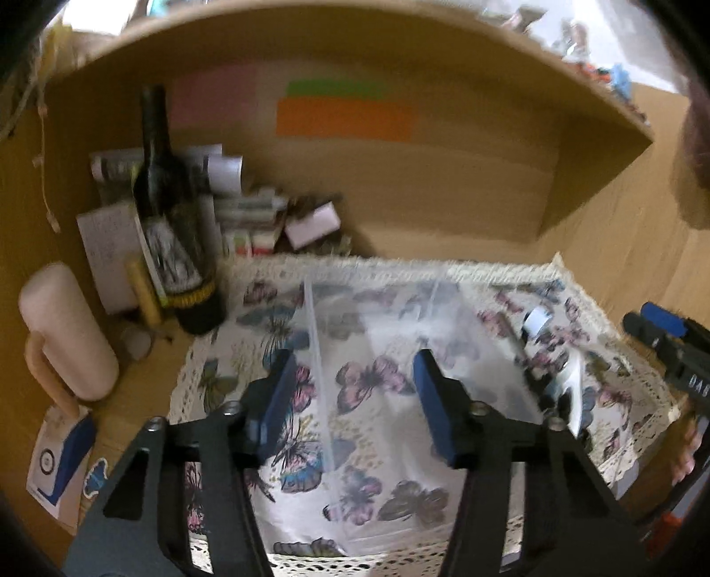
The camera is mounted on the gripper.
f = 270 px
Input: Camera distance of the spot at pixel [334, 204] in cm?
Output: 42 cm
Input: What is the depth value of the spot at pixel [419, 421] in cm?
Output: 23 cm
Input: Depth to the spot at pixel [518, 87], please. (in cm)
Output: 29 cm
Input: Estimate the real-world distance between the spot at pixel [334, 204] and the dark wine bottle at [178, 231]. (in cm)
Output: 26 cm
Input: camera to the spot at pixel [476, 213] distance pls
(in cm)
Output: 46 cm
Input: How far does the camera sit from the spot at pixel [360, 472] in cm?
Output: 18 cm
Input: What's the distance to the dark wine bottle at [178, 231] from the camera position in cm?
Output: 23 cm
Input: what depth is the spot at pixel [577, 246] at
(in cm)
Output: 37 cm
